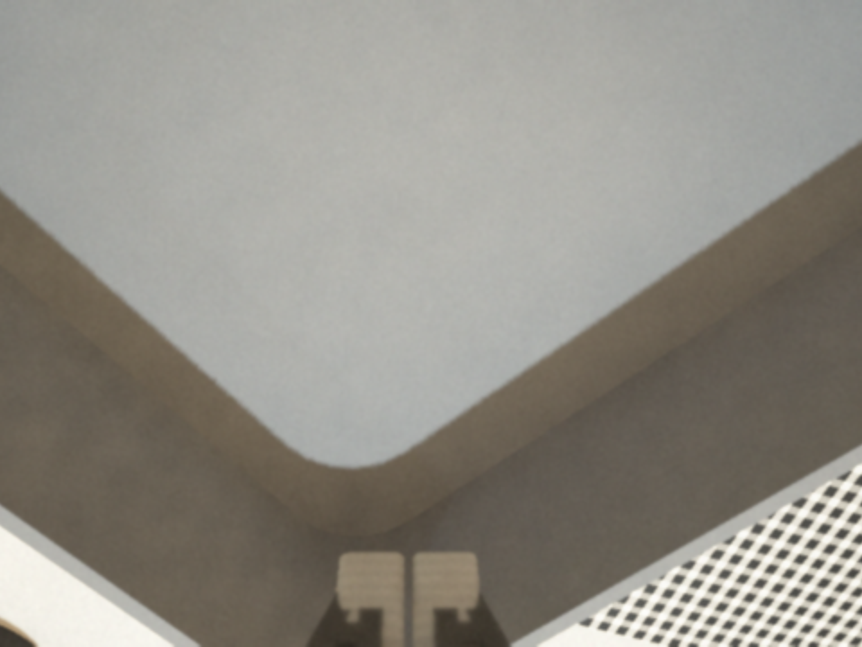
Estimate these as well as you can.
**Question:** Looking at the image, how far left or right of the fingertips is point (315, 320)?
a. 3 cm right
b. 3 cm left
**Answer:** b.

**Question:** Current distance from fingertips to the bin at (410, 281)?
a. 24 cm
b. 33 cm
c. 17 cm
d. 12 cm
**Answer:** c.

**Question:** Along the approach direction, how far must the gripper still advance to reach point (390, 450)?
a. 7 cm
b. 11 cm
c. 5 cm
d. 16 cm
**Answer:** d.

